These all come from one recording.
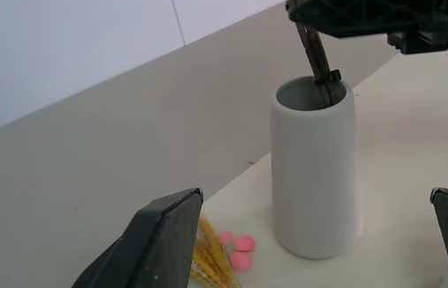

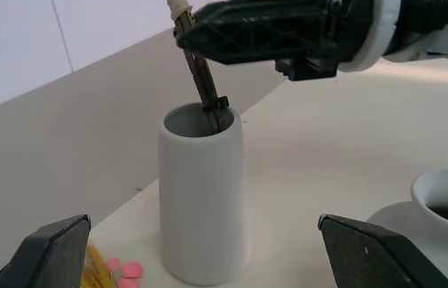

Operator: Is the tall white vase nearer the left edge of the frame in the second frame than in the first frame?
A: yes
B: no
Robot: A
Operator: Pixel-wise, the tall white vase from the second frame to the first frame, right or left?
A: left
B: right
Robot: B
